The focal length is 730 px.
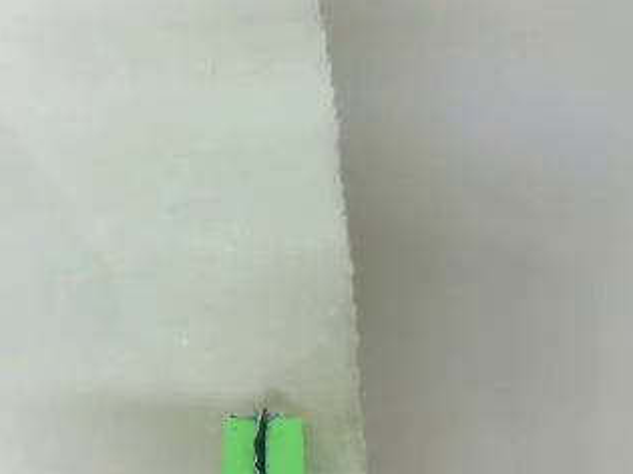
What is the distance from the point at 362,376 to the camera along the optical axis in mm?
288

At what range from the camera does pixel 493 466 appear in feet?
0.965

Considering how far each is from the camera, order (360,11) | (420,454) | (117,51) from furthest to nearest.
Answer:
(420,454), (360,11), (117,51)

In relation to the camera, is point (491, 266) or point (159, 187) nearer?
point (159, 187)

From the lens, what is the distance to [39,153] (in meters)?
0.165

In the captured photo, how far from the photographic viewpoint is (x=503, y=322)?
0.284 m

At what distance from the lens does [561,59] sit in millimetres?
267

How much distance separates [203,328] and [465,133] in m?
0.147

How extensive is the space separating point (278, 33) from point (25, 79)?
0.063 metres

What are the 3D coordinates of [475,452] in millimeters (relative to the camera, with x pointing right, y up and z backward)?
(68, -90, -293)

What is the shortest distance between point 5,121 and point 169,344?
6.8cm

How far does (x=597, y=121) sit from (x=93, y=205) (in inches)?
7.81

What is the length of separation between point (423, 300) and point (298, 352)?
0.128 metres

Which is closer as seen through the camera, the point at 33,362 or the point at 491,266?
the point at 33,362

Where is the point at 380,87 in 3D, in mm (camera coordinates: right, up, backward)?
(25, 56, -270)

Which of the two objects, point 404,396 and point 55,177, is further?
point 404,396

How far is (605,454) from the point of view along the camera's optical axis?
11.53 inches

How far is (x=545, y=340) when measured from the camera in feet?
0.934

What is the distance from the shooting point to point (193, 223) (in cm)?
16.2

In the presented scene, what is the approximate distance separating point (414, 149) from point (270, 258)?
0.128 meters

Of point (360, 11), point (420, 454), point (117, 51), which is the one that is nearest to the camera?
point (117, 51)

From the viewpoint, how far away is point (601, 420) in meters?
0.290

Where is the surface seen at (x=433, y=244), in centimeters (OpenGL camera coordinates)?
(4.5, -0.3, -27.9)
